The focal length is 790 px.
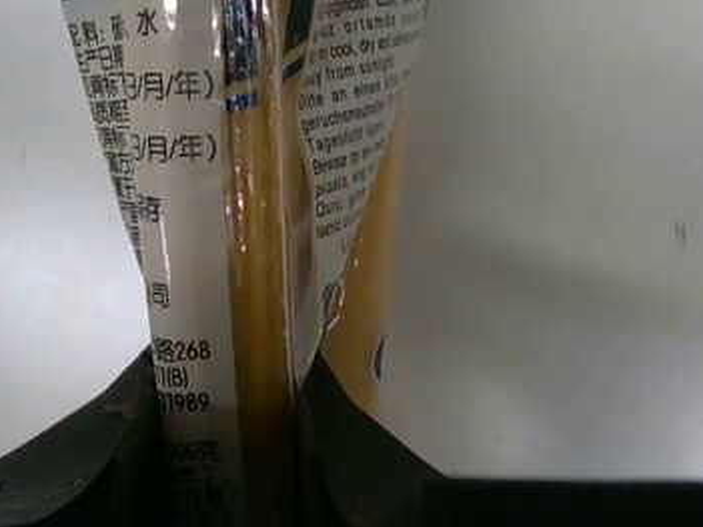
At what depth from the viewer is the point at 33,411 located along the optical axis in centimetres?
23.4

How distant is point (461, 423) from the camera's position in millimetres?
220

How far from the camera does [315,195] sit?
11.4 centimetres

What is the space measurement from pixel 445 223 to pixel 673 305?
6.1 centimetres

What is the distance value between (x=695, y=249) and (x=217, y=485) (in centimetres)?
14.7

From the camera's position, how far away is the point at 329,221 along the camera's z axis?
0.12 m

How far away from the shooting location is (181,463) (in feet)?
0.34

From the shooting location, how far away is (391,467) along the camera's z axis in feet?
0.28

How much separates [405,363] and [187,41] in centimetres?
14.2

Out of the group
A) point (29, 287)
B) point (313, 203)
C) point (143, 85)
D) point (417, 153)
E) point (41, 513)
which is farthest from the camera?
point (29, 287)

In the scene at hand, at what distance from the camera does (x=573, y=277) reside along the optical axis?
0.21 m

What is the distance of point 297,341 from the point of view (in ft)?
0.37

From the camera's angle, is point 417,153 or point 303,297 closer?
point 303,297

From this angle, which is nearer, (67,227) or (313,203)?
(313,203)

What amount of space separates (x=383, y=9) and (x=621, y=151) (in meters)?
0.10

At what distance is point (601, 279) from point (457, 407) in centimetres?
5.1

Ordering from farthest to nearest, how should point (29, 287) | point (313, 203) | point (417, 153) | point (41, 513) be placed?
1. point (29, 287)
2. point (417, 153)
3. point (313, 203)
4. point (41, 513)

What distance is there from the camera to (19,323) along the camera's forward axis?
227 mm

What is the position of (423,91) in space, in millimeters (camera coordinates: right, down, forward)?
(18, -43, 200)

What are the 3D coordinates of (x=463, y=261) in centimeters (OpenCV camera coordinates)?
(2.9, -0.1, 21.0)

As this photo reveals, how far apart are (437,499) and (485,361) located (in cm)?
18.0

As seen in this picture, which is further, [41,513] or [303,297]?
[303,297]

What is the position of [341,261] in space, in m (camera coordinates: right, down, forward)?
(-0.002, 0.000, 0.126)
